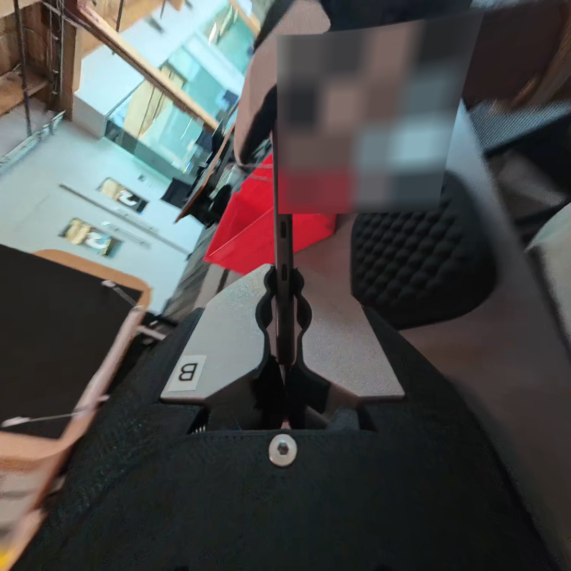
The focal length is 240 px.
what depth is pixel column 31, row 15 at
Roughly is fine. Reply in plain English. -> Seen from the camera, pixel column 31, row 15 lies at a depth of 11 feet.
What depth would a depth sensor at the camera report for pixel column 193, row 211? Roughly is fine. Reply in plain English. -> The distance between the lens and pixel column 193, row 211 is 9 feet.
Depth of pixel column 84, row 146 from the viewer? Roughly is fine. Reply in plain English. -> Along the camera's viewing axis, pixel column 84, row 146 is 15 feet out.
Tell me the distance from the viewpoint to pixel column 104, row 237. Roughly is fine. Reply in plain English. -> From where the picture was taken, pixel column 104, row 237 is about 14 feet away.
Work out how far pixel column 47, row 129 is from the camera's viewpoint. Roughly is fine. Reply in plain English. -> The depth at pixel column 47, row 129 is 13 feet.
